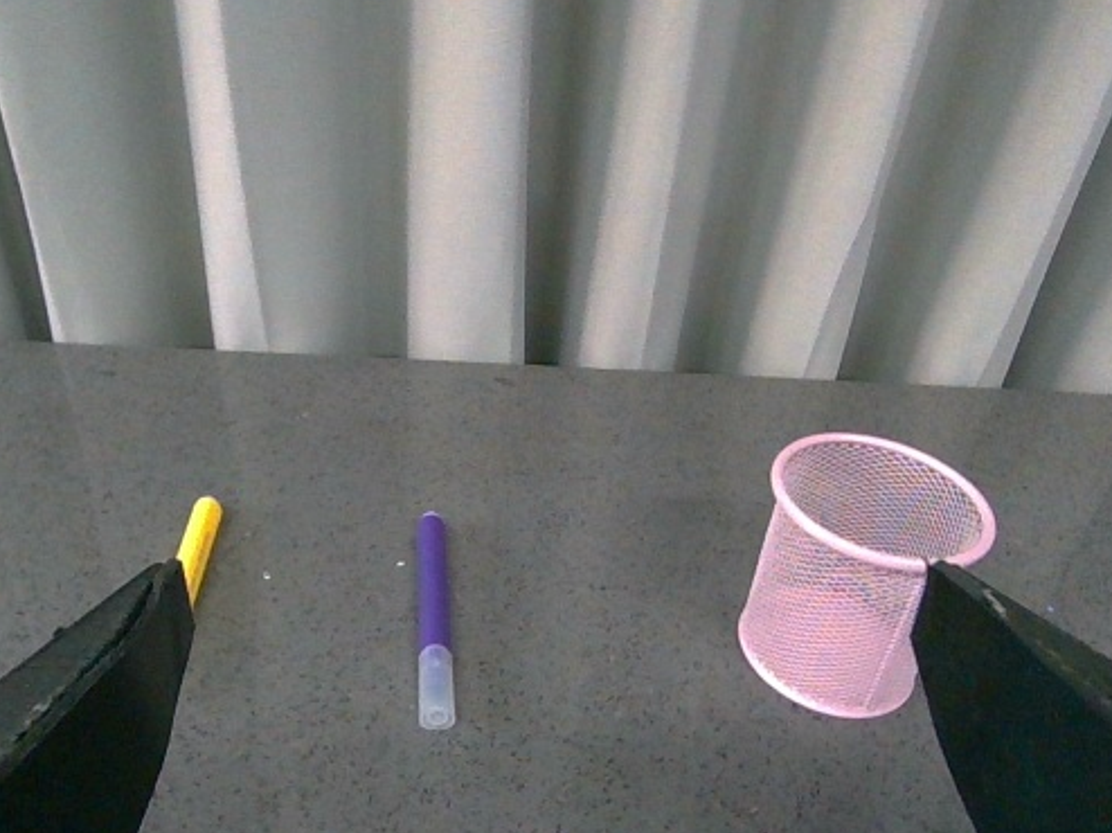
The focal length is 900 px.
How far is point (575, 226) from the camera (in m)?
0.640
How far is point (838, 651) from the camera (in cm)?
37.7
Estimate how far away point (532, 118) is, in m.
0.581
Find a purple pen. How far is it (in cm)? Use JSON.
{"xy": [433, 620], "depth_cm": 43.0}
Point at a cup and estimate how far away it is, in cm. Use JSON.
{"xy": [865, 572], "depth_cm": 35.1}
